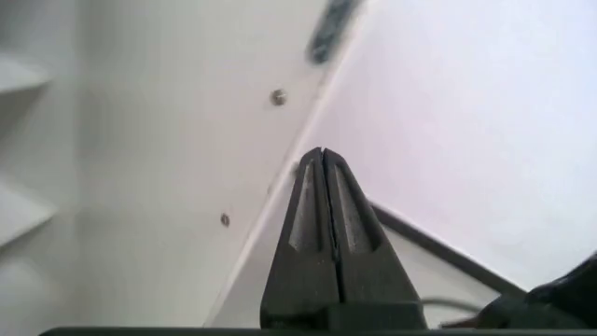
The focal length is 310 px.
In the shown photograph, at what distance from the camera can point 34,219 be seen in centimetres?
34.0

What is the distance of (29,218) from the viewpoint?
33.5cm
